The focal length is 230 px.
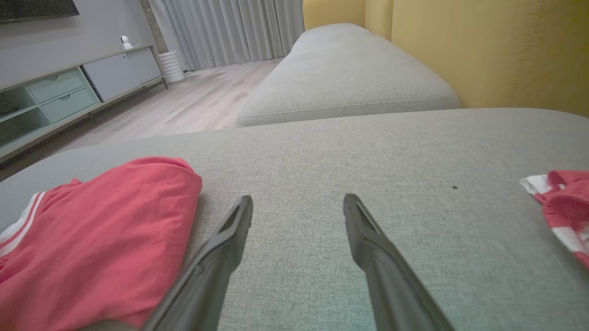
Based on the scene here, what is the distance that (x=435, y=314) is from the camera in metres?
0.06

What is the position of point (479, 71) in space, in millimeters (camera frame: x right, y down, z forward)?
(406, -248, 484)

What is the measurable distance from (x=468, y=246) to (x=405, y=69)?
1.948 feet

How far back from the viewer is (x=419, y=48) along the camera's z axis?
0.82 metres

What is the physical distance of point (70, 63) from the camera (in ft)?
6.09

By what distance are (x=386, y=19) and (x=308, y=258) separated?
1624 mm

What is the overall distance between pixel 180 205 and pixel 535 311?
9.69 inches

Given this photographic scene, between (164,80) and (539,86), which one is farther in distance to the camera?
(164,80)

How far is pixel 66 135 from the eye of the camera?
1.87 metres

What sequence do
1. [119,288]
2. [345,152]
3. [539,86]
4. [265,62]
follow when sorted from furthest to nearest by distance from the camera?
[265,62] → [539,86] → [345,152] → [119,288]

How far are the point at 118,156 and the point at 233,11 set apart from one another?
11.468 ft

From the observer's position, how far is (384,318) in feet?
0.21

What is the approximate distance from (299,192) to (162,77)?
10.239ft

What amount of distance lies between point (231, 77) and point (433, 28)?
7.960 ft

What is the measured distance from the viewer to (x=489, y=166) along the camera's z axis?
0.21m

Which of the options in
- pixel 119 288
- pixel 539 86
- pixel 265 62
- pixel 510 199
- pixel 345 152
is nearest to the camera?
pixel 119 288

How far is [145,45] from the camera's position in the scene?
2339 mm

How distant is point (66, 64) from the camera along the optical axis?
1830 mm

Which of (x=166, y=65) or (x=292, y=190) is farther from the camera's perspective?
(x=166, y=65)

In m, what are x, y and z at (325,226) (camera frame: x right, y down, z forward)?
(0.024, 0.034, 0.183)

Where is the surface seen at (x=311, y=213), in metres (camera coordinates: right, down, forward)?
(0.014, 0.025, 0.196)

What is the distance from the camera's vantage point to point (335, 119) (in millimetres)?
376

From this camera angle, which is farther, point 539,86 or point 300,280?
point 539,86
